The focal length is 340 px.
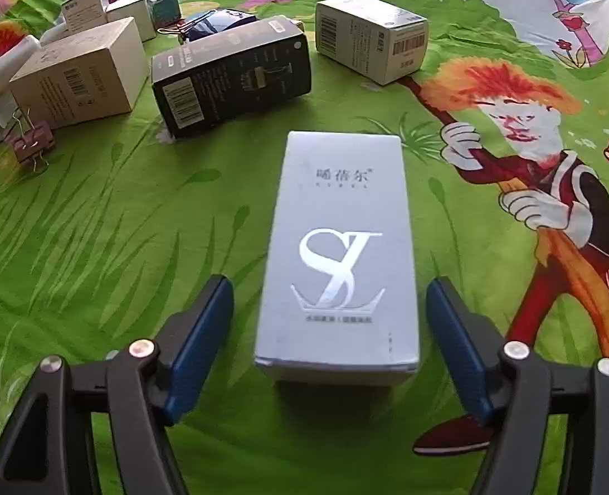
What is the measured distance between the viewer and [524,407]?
56 mm

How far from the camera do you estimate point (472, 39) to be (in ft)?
0.73

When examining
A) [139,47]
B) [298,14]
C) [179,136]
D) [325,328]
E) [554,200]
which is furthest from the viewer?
[298,14]

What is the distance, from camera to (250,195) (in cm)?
15.4

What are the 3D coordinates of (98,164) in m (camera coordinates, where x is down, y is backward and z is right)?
(-0.044, -0.172, -0.123)

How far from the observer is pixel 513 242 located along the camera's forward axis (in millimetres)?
132

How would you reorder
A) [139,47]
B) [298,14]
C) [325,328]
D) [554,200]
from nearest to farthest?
[325,328], [554,200], [139,47], [298,14]

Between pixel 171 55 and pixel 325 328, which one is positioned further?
pixel 171 55

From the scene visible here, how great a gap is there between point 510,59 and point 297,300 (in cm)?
26.2

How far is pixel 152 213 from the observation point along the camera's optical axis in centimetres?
15.2

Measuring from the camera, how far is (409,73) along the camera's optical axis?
7.70 inches

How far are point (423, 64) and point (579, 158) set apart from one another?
0.13 m

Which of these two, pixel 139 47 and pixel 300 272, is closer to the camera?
pixel 300 272

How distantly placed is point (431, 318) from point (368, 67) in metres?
0.16

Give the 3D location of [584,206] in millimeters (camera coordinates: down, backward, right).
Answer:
(-15, -137, 149)

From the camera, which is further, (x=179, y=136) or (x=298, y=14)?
(x=298, y=14)

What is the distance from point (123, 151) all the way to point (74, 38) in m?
0.11

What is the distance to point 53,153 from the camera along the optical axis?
0.597 feet

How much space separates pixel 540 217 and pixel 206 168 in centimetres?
16.7

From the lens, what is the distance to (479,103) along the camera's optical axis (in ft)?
0.60

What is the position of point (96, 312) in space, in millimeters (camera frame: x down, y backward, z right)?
(31, -127, -90)

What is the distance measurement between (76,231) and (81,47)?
0.403 ft

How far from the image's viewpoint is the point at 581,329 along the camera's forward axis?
0.11 m
